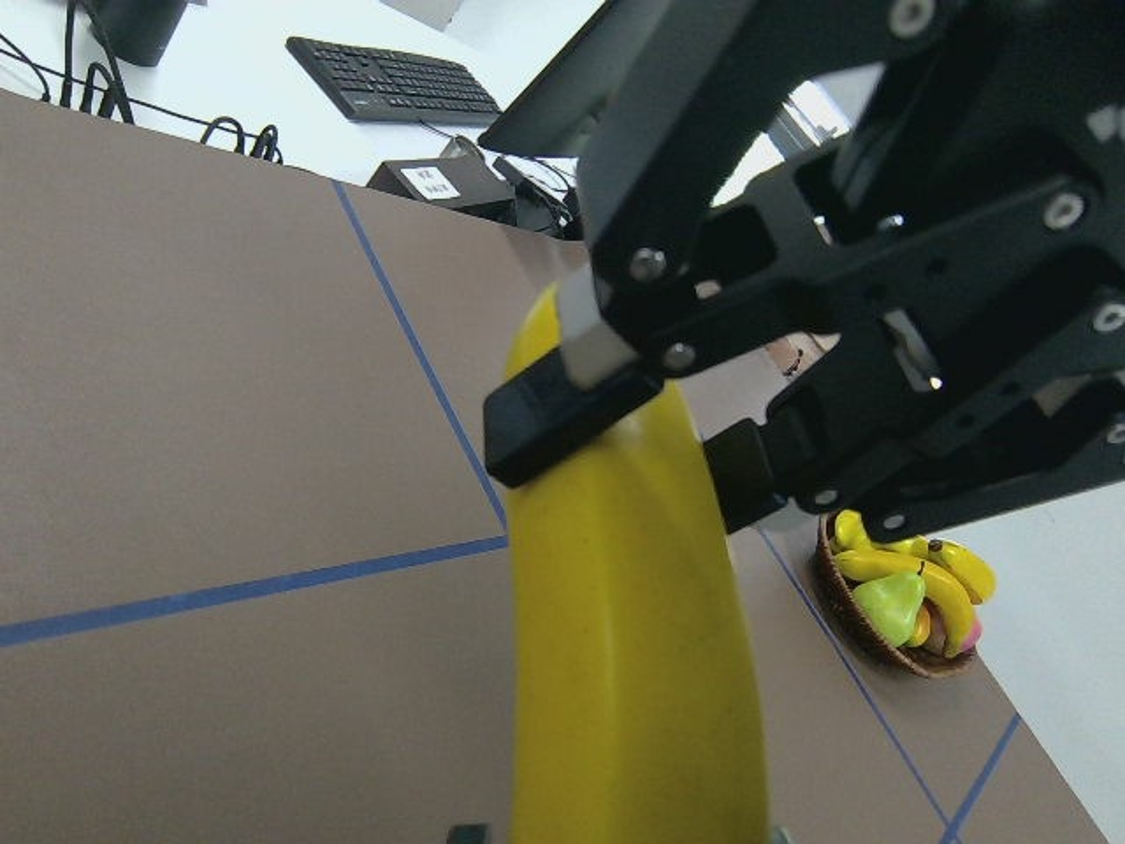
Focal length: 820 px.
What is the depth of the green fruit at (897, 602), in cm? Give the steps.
Physical size ~ 6.7 cm
Edges: (880, 577), (914, 626)
Size in pixels = sqrt((914 - 880)**2 + (626 - 577)**2) = 60 px
Depth = focal length * physical size / size in pixels = 820 * 6.7 / 60 = 91.6 cm
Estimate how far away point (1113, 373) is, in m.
0.17
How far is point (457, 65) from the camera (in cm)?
148.2
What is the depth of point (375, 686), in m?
0.48
